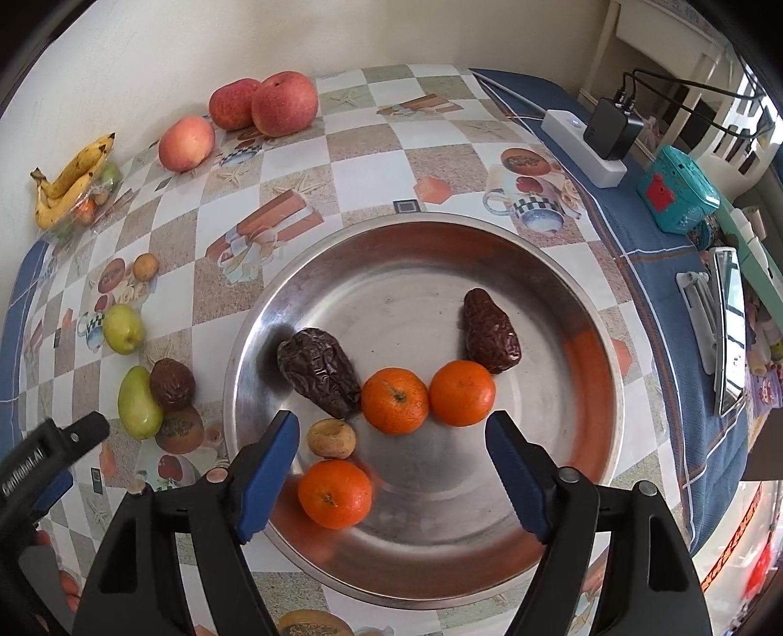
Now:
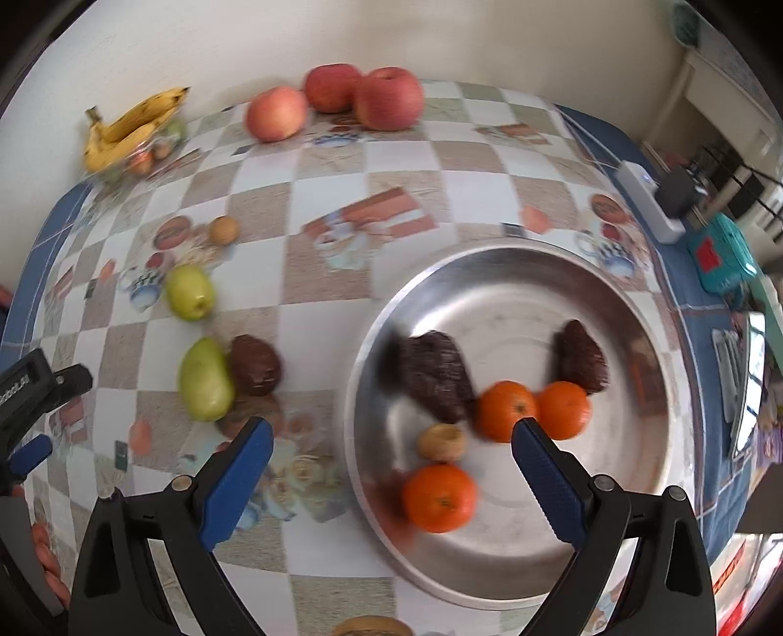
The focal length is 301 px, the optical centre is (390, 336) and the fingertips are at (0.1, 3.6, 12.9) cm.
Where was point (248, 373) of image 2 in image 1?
[163, 392]
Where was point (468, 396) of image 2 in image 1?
[352, 388]
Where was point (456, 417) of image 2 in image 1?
[341, 411]
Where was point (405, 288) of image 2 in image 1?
[274, 290]
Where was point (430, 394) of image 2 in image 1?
[309, 391]
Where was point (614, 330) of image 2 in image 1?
[533, 293]
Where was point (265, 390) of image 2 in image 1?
[181, 405]
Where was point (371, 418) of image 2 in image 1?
[259, 421]
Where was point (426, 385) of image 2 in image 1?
[301, 383]
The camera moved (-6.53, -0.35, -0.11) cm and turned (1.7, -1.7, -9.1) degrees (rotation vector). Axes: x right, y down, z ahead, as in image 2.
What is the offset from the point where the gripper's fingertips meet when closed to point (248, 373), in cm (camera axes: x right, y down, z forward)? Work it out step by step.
Match in image 1: (163, 392)
Lens distortion: too large to triangulate
Depth by eye ≈ 15.4 cm
Right of the camera ≈ -7.9 cm
Down from the camera ≈ 2.1 cm
Offset = (right, down, depth) − fingertips = (-7.9, 2.1, 15.4) − (0.1, 3.6, 12.9) = (-8.0, -1.5, 2.5) cm
If I closed now, would that point be between the fingertips? no
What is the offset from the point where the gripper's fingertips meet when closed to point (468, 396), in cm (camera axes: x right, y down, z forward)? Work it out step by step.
Match in image 1: (352, 388)
Lens distortion: small
With the camera's turn undone = (352, 388) rotated by (-1.7, 1.7, 9.1) degrees = (352, 391)
Parallax in x = 352 − 468 = -116 px
Pixels from centre = 352 − 390 = -38 px
Depth = (focal length × move right − pixels from centre × move ahead) / parallax = (301 × (-6.53) − (-38) × (-0.11)) / (-116) = (-1965.53 − 4.18) / (-116) = -1969.71 / (-116) = 17.0 cm
Right of the camera ≈ 4.6 cm
Down from the camera ≈ 3.5 cm
Offset = (right, down, depth) − fingertips = (4.6, 3.5, 17.0) − (0.1, 3.6, 12.9) = (4.5, -0.1, 4.1) cm
If I closed now, would that point be between the fingertips? no
